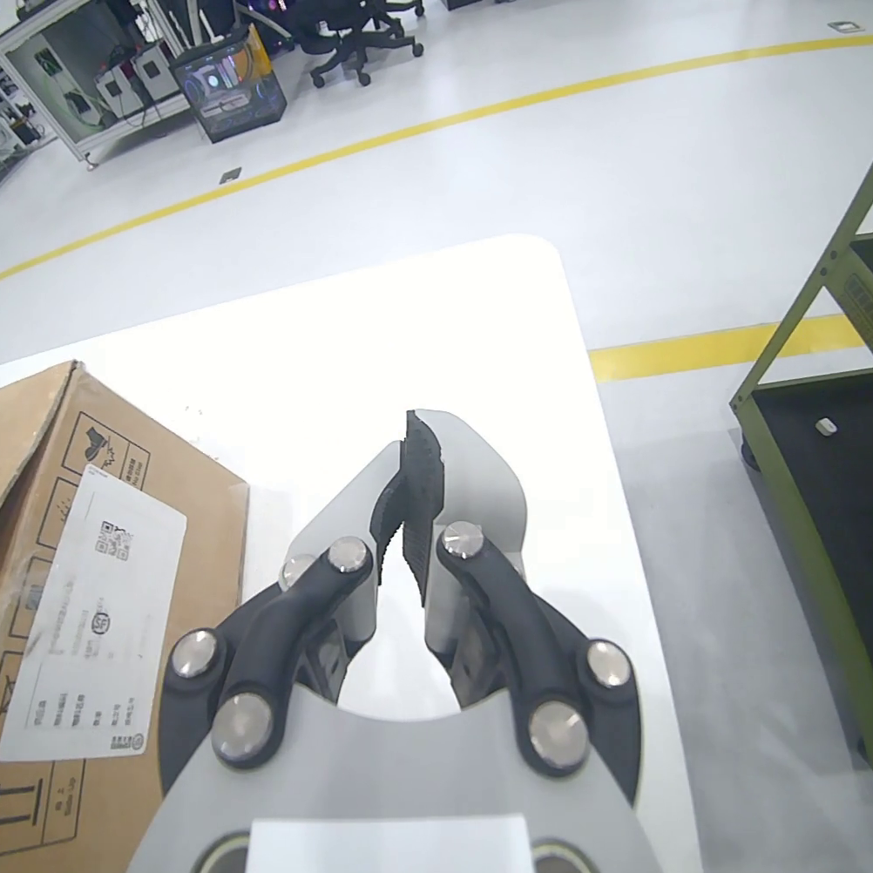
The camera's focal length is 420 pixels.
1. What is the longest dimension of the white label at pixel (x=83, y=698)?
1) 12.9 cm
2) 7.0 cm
1
